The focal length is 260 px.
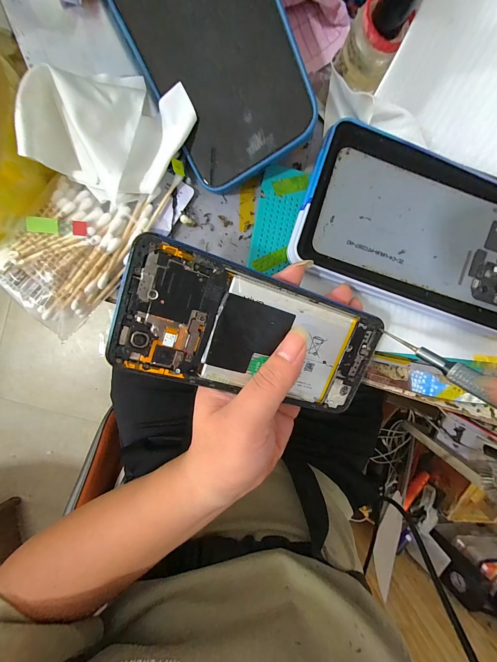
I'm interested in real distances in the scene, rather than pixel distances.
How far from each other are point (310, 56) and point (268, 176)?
8.5cm

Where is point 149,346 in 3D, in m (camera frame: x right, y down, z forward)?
(-0.053, 0.008, 0.141)

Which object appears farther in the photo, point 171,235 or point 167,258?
point 171,235

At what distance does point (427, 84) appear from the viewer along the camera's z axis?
16.5 cm

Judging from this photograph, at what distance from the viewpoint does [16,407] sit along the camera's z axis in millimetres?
909

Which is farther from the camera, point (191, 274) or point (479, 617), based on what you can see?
point (479, 617)

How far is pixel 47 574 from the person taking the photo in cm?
19.1

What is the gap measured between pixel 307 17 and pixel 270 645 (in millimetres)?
440

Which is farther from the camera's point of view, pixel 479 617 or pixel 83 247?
pixel 479 617

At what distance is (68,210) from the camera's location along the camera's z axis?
164 millimetres

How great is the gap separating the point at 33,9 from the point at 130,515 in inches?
12.50

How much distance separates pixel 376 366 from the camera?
0.682 feet

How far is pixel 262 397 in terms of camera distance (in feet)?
0.472

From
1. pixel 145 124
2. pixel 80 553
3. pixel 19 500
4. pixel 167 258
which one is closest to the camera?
pixel 167 258

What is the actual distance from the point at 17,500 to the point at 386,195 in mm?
1330

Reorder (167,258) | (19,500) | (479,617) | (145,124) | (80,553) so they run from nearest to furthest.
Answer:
(167,258) → (145,124) → (80,553) → (479,617) → (19,500)

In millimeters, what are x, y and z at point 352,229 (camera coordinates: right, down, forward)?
(72, -70, 180)

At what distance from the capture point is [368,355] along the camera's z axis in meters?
0.180

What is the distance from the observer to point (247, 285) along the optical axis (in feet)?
0.478

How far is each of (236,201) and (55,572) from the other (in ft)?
0.987

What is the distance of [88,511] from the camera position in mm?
198

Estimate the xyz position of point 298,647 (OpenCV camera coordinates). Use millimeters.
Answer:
(38, 242, 196)

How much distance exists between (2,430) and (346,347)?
1.212m
